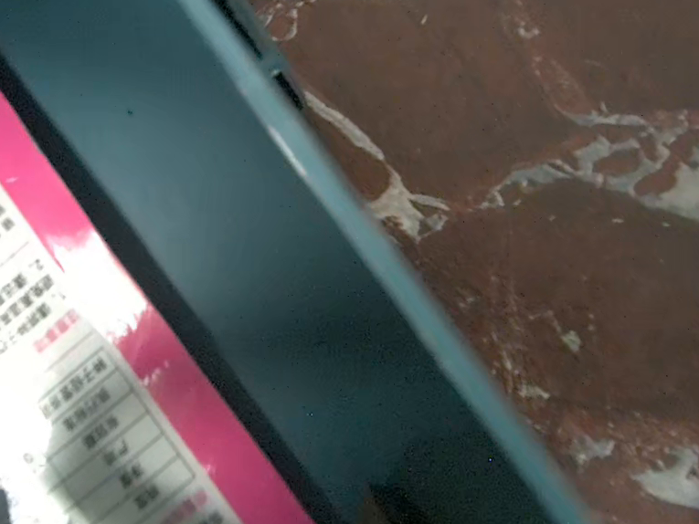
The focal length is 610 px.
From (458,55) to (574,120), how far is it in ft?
0.106

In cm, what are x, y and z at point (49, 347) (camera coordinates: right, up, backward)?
(-5.4, -1.5, -10.6)

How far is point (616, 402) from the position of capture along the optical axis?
0.185 metres

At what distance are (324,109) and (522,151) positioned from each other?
0.052m

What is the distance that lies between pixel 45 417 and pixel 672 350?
15.1 centimetres

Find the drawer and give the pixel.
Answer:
(222, 236)

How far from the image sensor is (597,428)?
0.186 m

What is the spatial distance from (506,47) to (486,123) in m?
0.019

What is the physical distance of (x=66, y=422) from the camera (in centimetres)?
10.9

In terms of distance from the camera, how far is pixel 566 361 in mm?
184

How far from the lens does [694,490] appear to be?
18.7 centimetres

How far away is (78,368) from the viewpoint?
107 mm

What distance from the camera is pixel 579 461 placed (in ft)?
0.613

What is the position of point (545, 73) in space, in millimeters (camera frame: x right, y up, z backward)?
(49, 47, -176)

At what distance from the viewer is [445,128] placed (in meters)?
0.178
